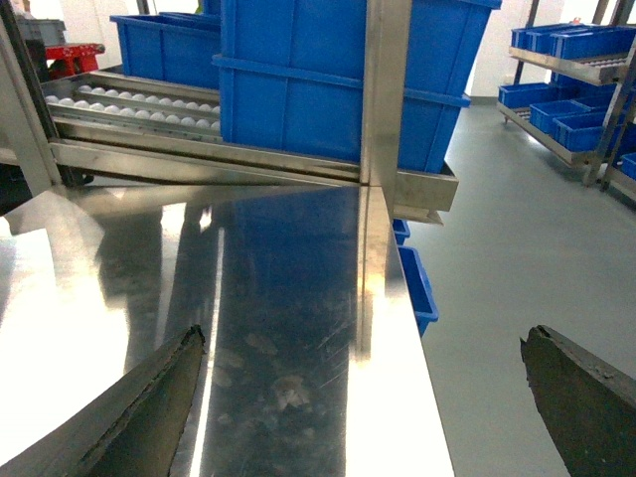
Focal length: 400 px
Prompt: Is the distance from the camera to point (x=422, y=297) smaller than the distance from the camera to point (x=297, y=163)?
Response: no

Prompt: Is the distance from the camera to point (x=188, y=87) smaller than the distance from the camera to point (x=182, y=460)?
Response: no

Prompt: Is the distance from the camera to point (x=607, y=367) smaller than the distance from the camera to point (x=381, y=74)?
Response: yes

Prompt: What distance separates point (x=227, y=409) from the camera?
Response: 12.7 in

